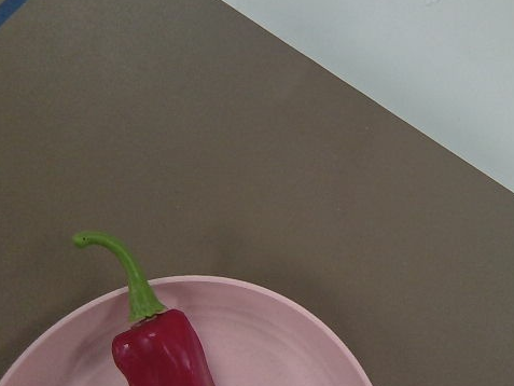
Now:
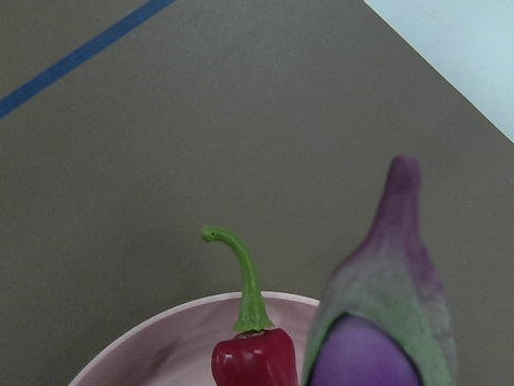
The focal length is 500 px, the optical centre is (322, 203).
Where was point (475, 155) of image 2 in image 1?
[329, 112]
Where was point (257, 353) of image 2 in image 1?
[151, 336]
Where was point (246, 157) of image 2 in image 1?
[114, 159]
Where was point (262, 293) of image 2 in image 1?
[149, 282]
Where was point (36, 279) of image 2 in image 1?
out of view
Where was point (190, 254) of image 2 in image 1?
[79, 263]
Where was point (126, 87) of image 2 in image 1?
out of view
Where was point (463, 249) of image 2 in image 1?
[334, 199]
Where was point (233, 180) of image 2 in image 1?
[106, 184]
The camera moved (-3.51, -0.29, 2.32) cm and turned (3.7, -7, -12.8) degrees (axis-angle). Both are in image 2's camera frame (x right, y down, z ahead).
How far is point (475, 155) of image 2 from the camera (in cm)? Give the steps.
Match in image 1: (329, 112)
Lens distortion: small
Without the rotation = (329, 112) rotated by (-3.7, 7, 12.8) degrees = (406, 155)
Disparity in x = 406 − 475 = -69 px
Pixels from centre = 406 − 322 = 84 px
Depth = (focal length × move right − pixels from centre × move ahead) ÷ disparity = (500 × (-3.51) − 84 × 2.32) ÷ (-69) = (-1755 − 194.88) ÷ (-69) = -1949.88 ÷ (-69) = 28.3 cm
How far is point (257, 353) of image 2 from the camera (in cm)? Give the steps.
Match in image 1: (151, 336)
Lens distortion: small
Without the rotation = (151, 336) rotated by (-3.7, 7, 12.8) degrees = (186, 331)
Disparity in x = 186 − 257 = -71 px
Pixels from centre = 186 − 322 = -136 px
Depth = (focal length × move right − pixels from centre × move ahead) ÷ disparity = (500 × (-3.51) − (-136) × 2.32) ÷ (-71) = (-1755 − (-315.52)) ÷ (-71) = -1439.48 ÷ (-71) = 20.3 cm
